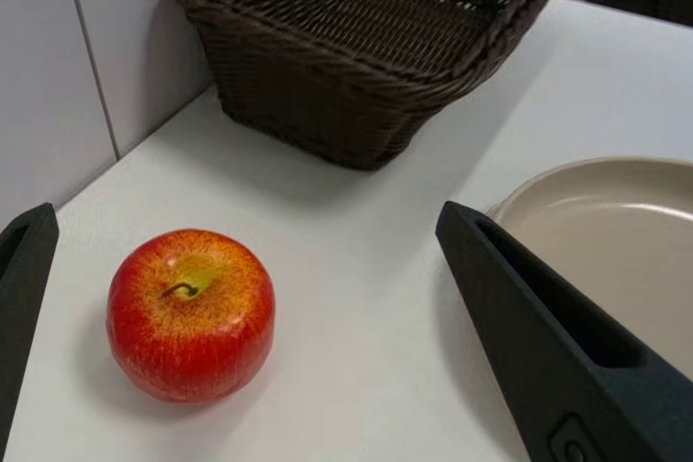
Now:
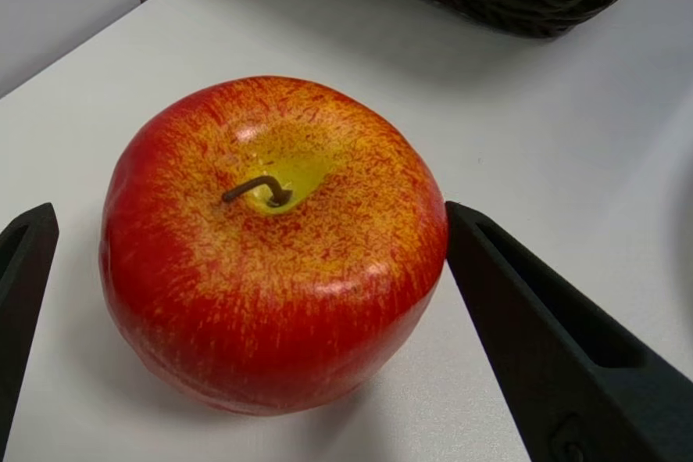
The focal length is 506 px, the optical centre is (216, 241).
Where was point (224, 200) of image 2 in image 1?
[164, 295]
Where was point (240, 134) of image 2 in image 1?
[171, 262]
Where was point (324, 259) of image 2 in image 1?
[208, 319]
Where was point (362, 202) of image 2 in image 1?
[226, 291]
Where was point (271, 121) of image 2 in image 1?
[186, 254]
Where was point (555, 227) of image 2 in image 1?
[371, 289]
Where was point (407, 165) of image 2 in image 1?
[250, 271]
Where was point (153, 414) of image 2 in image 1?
[140, 418]
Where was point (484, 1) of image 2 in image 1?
[329, 152]
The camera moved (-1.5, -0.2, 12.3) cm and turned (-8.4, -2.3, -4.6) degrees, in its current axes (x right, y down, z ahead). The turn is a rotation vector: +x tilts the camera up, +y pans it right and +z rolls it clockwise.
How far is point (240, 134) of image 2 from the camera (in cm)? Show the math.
Same point in image 1: (171, 262)
Lens distortion: small
With the camera's turn undone = (171, 262) rotated by (8.4, 2.3, 4.6) degrees = (193, 185)
Disparity in y = 185 - 134 = 51 px
Pixels from centre = 185 - 241 = -56 px
Depth = (focal length * move down - pixels from centre * move ahead) / disparity = (506 * (-0.2) - (-56) * 12.3) / 51 = (-101.2 - (-688.8)) / 51 = 587.6 / 51 = 11.5 cm
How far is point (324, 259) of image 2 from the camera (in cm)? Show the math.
Same point in image 1: (208, 319)
Lens distortion: small
With the camera's turn undone = (208, 319) rotated by (8.4, 2.3, 4.6) degrees = (225, 244)
Disparity in x = 225 - 324 = -99 px
Pixels from centre = 225 - 216 = 9 px
Depth = (focal length * move right - pixels from centre * move ahead) / disparity = (506 * (-1.5) - 9 * 12.3) / (-99) = (-759 - 110.7) / (-99) = -869.7 / (-99) = 8.8 cm
